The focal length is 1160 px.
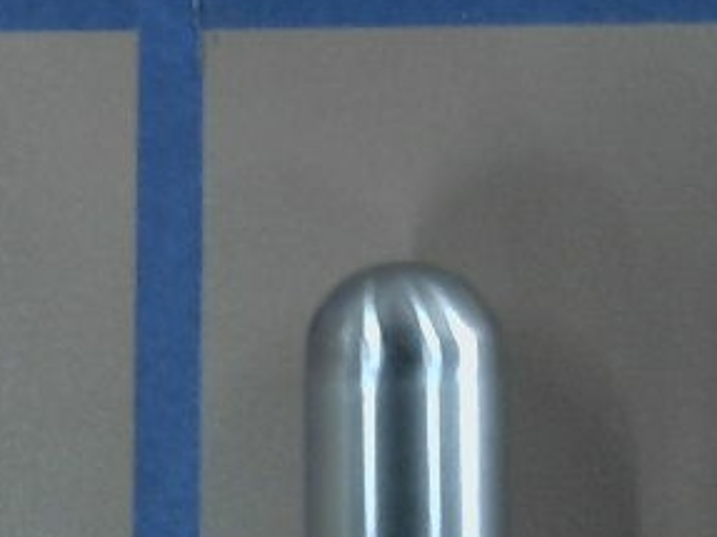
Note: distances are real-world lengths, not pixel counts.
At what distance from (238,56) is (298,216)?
0.081 feet

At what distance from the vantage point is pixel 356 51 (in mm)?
163

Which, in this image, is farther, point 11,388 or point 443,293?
point 11,388

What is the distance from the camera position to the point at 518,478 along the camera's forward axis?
0.536 feet

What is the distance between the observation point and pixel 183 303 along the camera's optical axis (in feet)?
0.551

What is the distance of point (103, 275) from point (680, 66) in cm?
8.7

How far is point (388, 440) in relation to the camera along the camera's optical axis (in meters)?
0.136

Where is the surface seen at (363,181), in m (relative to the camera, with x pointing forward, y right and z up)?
(0.164, 0.001, 0.012)

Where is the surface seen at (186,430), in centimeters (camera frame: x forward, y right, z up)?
(16.9, -2.5, -2.3)

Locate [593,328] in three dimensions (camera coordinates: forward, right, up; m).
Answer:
(0.161, 0.032, -0.008)

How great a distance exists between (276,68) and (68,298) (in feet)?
0.149

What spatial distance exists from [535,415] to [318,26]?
62mm

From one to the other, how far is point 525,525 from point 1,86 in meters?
0.098

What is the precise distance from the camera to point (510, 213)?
0.162 m

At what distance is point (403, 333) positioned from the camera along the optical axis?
0.137m

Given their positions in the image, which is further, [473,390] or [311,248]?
[311,248]

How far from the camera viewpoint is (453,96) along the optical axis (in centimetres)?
16.1

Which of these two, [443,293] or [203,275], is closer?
[443,293]

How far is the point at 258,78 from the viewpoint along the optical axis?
6.47 inches

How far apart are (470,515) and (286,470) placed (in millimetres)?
39

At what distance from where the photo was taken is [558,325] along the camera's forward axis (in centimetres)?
16.2
